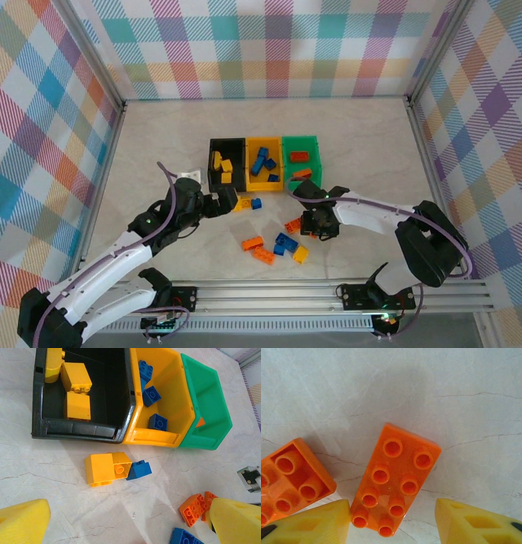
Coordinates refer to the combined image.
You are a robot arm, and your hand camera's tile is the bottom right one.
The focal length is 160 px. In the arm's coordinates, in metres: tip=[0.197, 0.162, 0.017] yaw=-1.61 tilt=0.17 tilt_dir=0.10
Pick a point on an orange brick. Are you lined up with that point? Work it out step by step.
Orange brick: at (394, 478)
Spot straight below the gripper: (392, 506)
Offset right in the picture ~ 0.001 m
Offset up in the picture ~ 0.021 m
Picture right, in the arm's axes = (cos(yaw), sin(yaw)) = (cos(-1.61), sin(-1.61)) = (-0.039, -0.999)
Picture up, in the arm's axes = (-sin(yaw), cos(yaw)) = (0.999, -0.039)
Move = offset right * picture right + offset up * picture up = 0.001 * (-0.039, -0.999) + 0.021 * (0.999, -0.039) = (0.021, -0.002) m
Goal = tip + move = (0.197, 0.162) + (0.021, -0.002) = (0.218, 0.160) m
Distance to move = sqrt(0.021**2 + (-0.002)**2) = 0.021 m
Lined up (within 0.02 m)? 0.021 >= 0.02, so no
